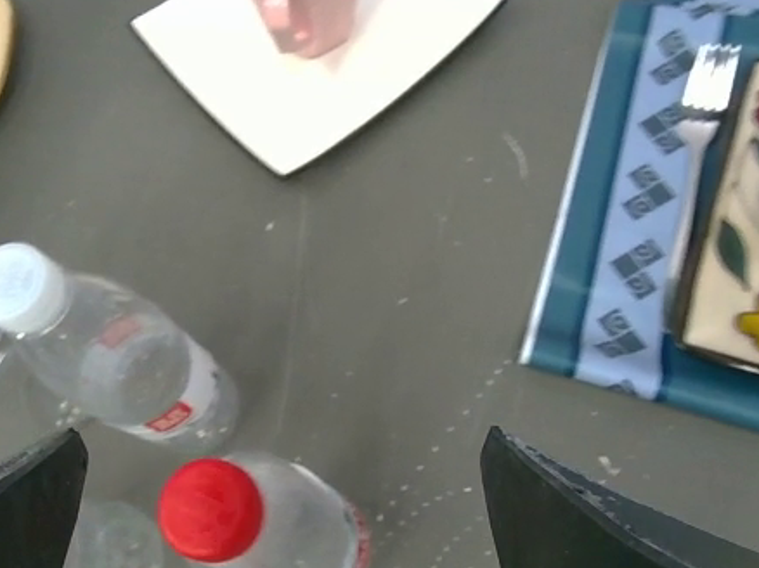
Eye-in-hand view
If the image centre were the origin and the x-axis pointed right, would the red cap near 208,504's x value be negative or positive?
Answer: negative
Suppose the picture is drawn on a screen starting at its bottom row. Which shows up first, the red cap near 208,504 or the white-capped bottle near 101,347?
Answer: the red cap
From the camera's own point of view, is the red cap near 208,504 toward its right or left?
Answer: left
